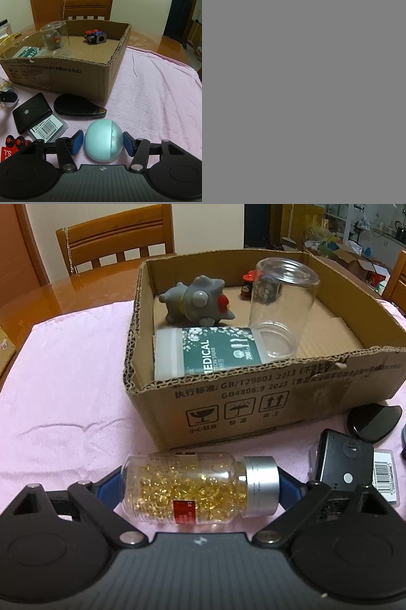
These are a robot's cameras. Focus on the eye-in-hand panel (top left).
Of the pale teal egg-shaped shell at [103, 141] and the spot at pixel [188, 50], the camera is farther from the spot at pixel [188, 50].
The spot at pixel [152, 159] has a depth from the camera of 0.135 m.
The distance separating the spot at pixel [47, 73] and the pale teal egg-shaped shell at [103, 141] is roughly 0.128 m.
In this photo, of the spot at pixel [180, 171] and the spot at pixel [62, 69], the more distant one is the spot at pixel [62, 69].
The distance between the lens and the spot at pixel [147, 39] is 0.375 m.
